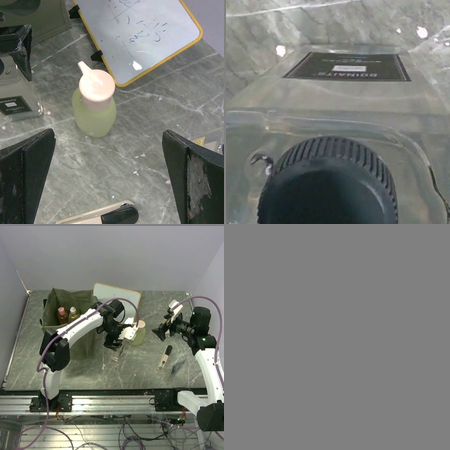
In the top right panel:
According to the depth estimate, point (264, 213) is 9.9 cm from the camera.
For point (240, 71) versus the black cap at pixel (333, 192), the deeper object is point (240, 71).
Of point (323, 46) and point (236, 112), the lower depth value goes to point (236, 112).
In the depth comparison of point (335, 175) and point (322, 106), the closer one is point (335, 175).
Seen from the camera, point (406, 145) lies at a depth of 11.1 cm.
